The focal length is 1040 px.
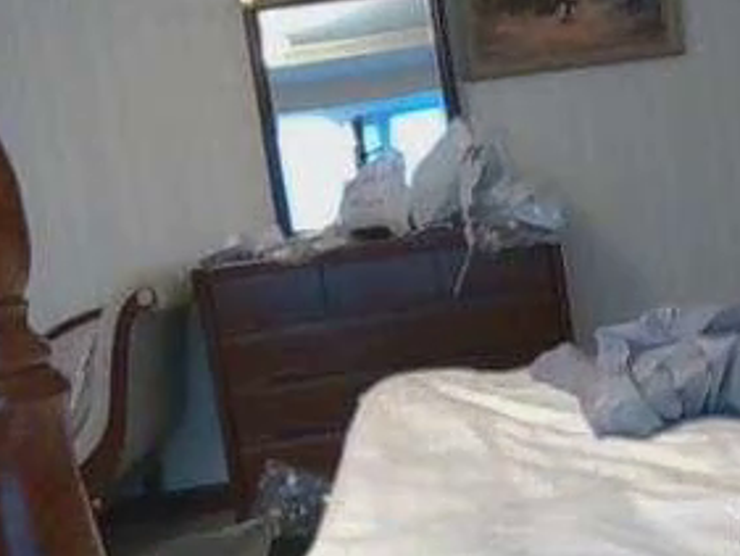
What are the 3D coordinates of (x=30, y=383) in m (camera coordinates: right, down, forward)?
(-0.241, 0.076, 0.762)

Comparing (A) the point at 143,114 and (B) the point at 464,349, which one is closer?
(B) the point at 464,349

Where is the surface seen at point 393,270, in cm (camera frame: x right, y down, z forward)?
(8.1, -2.4, 328.7)

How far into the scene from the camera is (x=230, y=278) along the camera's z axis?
3307 mm

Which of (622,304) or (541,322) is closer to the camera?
(541,322)

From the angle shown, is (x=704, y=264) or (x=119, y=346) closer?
(x=119, y=346)

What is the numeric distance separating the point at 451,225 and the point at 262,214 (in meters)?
0.80

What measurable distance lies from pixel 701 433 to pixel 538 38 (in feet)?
9.16

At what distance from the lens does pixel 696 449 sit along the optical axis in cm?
105.4

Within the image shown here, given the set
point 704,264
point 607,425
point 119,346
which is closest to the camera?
point 607,425

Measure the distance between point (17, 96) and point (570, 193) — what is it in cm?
201.4

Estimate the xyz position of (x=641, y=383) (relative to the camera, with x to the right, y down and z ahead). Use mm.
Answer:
(334, 129, 1253)

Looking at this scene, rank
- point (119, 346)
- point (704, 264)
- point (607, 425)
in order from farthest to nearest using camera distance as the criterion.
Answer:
point (704, 264), point (119, 346), point (607, 425)

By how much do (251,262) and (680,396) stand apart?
7.327ft

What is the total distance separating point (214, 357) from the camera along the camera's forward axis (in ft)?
10.91

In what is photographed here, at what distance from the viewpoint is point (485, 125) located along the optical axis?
3759mm

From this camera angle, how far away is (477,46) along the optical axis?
3.75 meters

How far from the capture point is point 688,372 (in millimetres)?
1222

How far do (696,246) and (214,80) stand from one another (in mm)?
1847

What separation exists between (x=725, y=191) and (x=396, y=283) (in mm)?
1337

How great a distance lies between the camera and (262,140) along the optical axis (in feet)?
12.33

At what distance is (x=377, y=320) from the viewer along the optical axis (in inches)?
129.69

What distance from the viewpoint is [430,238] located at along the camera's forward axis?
328.4cm
